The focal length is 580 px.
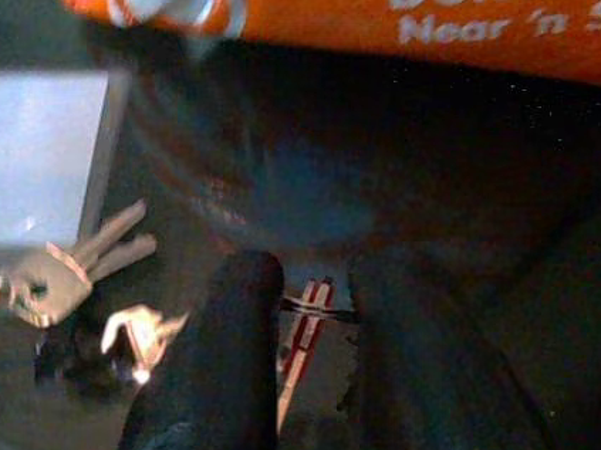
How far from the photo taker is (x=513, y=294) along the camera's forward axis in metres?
0.192

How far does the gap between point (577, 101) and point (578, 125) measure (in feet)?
0.038

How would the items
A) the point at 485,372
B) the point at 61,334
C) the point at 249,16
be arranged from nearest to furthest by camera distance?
the point at 485,372, the point at 61,334, the point at 249,16

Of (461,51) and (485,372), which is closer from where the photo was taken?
(485,372)

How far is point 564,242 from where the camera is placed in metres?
0.200

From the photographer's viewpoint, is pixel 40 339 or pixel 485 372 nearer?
pixel 485 372

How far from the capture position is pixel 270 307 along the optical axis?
80 millimetres

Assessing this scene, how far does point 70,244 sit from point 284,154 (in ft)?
0.279

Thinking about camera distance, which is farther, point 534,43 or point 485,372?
point 534,43

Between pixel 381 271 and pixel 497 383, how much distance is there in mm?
25

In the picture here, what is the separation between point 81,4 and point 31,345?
147mm

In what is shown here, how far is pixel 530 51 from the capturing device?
196 mm

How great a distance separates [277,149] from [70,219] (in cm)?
8.1

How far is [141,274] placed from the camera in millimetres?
195

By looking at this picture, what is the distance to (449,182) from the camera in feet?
0.696

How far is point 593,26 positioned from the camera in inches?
7.07

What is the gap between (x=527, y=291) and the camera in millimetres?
193

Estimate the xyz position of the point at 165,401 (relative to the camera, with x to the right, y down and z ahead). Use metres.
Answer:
(-0.015, 0.020, 0.064)

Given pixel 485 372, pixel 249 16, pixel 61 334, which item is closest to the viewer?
pixel 485 372

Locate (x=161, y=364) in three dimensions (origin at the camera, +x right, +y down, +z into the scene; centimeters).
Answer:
(-1.8, 1.8, 7.2)

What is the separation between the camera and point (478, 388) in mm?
64

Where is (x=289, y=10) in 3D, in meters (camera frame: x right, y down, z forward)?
(-0.004, -0.078, 0.205)

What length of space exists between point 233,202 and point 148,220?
1.24 inches
